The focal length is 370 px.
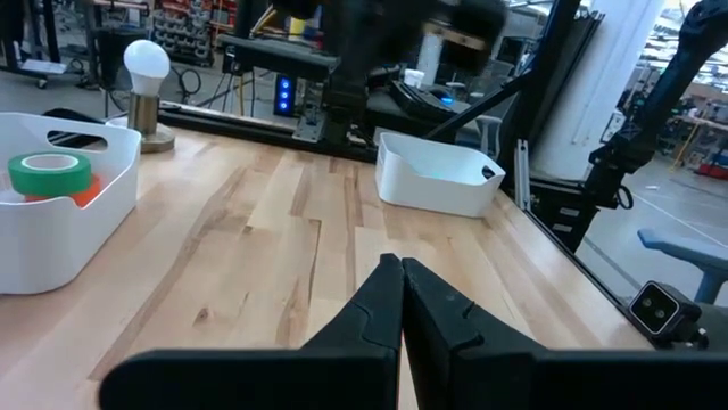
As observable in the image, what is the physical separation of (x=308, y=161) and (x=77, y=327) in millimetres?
454

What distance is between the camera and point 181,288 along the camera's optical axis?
32.8 cm

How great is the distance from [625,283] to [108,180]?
8.037 feet

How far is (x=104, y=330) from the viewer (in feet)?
0.89

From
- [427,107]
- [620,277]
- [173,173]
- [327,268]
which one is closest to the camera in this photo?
[327,268]

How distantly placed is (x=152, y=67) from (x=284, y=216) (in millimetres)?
306

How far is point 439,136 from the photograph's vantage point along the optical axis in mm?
821

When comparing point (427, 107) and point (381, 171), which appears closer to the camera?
point (381, 171)

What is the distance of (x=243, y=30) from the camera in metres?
1.14

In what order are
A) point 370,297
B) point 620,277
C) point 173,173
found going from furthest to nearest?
point 620,277
point 173,173
point 370,297

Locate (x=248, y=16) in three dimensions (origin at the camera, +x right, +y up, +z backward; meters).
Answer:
(-0.371, 0.600, -1.141)

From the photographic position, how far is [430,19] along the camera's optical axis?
0.28 metres

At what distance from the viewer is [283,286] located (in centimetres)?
36.1

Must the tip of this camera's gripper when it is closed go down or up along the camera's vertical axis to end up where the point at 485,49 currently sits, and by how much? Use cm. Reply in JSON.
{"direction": "up", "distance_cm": 14.5}

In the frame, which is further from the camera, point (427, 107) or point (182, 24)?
point (182, 24)

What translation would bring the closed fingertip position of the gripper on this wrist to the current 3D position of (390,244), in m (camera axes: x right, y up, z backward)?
(0.020, -0.027, -0.370)

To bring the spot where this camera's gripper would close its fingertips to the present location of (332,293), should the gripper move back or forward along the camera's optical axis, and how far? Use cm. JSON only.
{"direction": "forward", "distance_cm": 25.9}

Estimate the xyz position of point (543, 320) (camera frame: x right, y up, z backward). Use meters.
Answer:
(0.193, -0.123, -0.402)

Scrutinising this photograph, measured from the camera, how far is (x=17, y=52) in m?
3.24

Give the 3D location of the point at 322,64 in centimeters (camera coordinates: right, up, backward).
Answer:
(-12.4, 39.7, -101.1)

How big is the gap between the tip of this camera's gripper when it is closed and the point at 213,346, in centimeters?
23.1

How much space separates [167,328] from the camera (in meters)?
0.29

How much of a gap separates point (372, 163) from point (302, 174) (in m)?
0.18

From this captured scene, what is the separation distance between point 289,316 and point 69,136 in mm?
359

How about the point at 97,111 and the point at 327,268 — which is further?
the point at 97,111

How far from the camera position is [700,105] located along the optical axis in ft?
12.21

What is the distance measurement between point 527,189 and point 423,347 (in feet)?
2.37
